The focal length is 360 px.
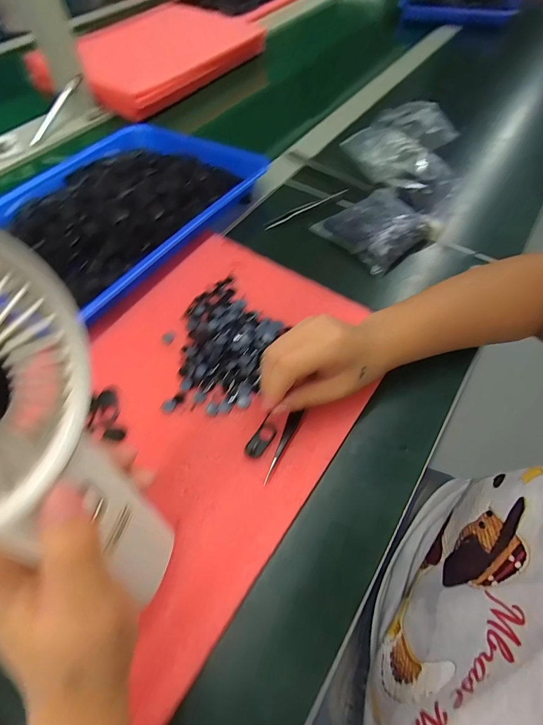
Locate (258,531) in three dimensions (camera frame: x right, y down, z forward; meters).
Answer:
(-0.009, 0.116, 0.247)

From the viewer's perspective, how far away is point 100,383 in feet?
1.011

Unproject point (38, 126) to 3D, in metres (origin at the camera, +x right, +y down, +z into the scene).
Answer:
(-0.338, -0.342, 0.522)

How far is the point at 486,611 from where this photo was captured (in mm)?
238

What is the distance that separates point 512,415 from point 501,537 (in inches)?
11.69

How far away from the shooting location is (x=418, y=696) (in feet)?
0.775

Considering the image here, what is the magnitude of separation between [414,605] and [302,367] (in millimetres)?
223

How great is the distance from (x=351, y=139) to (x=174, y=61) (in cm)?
48.7

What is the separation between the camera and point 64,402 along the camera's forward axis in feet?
0.445

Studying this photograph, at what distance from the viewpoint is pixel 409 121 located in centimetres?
45.9

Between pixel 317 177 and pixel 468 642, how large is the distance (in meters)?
0.508

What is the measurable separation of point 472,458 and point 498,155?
0.704m

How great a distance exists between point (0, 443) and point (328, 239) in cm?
36.9

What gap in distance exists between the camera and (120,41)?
721mm

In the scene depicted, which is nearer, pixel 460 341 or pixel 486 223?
pixel 460 341

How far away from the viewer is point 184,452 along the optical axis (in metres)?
0.276

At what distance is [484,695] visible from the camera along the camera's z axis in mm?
199

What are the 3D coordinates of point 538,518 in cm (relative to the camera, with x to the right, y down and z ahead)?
(18.3, 10.7, 24.7)

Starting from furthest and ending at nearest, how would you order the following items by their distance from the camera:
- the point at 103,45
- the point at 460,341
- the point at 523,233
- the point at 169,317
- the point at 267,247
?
the point at 523,233 → the point at 103,45 → the point at 267,247 → the point at 169,317 → the point at 460,341

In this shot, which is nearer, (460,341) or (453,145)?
(460,341)

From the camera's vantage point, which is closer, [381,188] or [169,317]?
[169,317]

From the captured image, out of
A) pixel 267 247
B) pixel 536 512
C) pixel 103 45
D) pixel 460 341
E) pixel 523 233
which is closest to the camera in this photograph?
pixel 536 512

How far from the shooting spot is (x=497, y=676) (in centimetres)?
20.8
